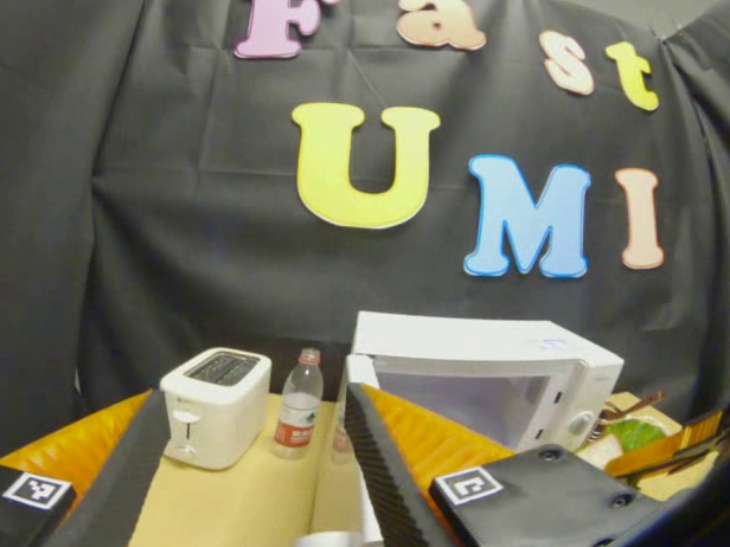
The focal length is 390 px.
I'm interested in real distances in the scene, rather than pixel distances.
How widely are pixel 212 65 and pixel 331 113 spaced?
1.221 feet

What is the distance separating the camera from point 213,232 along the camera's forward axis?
2.656 feet

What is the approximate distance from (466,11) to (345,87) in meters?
0.53

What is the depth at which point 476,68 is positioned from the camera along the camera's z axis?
0.87m

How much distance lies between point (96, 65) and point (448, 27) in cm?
98.6

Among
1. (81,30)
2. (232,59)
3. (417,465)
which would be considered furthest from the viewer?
(232,59)

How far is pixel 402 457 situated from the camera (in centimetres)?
10.0

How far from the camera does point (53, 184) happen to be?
0.58 metres

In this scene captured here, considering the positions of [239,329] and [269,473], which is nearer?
[269,473]

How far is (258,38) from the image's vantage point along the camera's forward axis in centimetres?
83.6

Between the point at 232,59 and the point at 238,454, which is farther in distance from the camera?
the point at 232,59

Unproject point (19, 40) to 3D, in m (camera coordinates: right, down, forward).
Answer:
(-0.661, -0.528, 0.373)

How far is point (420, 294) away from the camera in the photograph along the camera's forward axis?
88.5 cm

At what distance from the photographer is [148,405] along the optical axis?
12.0 cm

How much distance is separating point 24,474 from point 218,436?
1.629 feet

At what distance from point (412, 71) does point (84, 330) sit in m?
1.16

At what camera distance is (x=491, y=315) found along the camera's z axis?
2.967ft

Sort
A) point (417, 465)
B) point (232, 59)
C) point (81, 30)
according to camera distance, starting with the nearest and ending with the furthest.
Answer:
point (417, 465) → point (81, 30) → point (232, 59)

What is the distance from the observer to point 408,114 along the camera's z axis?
0.85 meters

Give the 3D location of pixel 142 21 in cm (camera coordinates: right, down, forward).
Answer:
(-60.3, -84.4, 73.4)

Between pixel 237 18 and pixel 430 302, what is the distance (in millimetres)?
1045

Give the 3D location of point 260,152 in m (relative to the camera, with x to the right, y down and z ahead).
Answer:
(-0.238, -0.323, 0.819)
